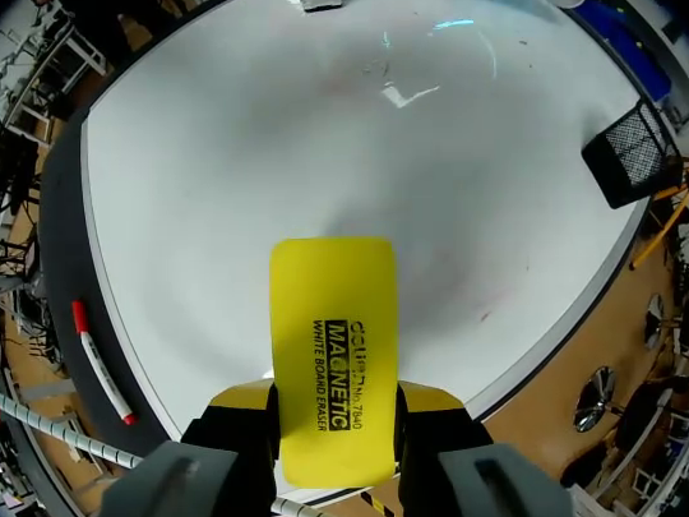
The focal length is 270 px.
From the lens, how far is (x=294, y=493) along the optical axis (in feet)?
0.510

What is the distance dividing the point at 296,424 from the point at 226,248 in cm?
14.0

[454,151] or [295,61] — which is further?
[295,61]

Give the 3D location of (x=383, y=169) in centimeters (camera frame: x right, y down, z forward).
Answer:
(2.8, -6.4, 18.5)

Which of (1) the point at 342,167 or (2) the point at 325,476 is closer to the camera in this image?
(2) the point at 325,476

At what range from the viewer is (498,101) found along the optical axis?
7.42 inches

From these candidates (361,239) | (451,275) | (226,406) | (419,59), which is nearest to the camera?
(226,406)

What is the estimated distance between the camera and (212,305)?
0.590ft

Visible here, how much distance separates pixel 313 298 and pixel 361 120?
0.522 ft

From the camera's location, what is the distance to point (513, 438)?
16.2 centimetres

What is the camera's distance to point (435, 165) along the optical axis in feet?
0.602

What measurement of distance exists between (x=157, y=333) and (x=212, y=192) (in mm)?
127

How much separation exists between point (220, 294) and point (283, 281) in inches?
4.42

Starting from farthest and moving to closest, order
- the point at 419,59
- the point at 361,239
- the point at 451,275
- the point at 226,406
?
the point at 419,59 → the point at 451,275 → the point at 361,239 → the point at 226,406

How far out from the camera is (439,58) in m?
0.197

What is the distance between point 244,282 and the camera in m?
0.180

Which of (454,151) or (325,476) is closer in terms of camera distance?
(325,476)

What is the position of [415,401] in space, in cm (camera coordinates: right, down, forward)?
(2.5, 4.9, 8.2)

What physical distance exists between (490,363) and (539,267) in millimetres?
83

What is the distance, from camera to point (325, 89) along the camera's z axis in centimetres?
19.8

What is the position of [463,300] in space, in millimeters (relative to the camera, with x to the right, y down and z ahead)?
(82, 28, 171)

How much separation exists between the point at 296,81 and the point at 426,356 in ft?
0.815

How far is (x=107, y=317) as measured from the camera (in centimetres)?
18.8
